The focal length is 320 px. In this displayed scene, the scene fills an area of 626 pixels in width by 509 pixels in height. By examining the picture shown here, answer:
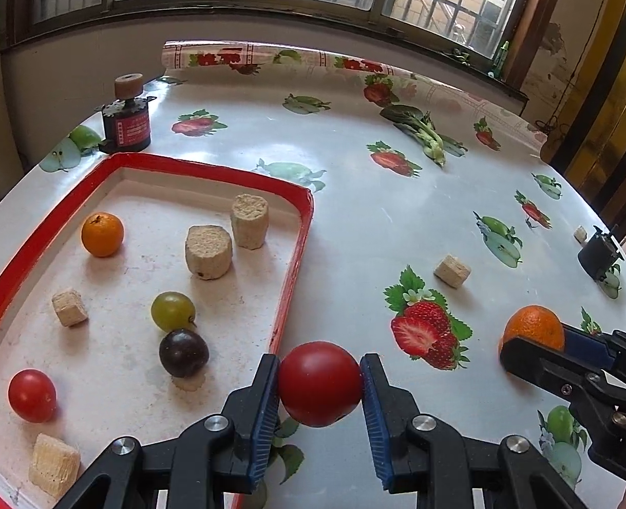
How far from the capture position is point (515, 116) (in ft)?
1.917

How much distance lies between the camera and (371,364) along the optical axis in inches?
4.26

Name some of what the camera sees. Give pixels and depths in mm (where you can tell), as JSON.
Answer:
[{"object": "leafy green vegetable", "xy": [425, 132], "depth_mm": 472}, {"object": "dark jar", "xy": [126, 122], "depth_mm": 283}, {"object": "green grape", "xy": [172, 310], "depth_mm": 169}, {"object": "red tomato", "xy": [320, 384], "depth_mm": 101}, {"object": "red-rimmed tray", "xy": [302, 232], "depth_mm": 243}, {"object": "black pot", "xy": [598, 255]}]

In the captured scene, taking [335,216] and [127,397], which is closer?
[127,397]

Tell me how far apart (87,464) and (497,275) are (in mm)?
376

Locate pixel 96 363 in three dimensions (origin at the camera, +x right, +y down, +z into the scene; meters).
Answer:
(-0.134, 0.063, 0.153)

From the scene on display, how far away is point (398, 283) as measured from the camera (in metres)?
0.251

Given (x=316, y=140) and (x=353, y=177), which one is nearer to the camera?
(x=353, y=177)

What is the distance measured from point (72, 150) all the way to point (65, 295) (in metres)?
0.233

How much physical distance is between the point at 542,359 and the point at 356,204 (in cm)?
23.5

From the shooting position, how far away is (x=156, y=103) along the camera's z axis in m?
0.418

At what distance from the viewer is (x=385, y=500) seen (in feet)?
0.442

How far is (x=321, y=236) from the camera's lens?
0.271 m

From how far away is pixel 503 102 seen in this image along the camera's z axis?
1.149 m

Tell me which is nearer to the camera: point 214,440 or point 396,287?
point 214,440

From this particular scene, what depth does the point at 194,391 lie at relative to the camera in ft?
0.522

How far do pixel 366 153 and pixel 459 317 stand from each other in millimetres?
251

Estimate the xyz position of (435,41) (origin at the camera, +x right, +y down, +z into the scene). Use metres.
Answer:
(0.528, -0.953, 1.089)
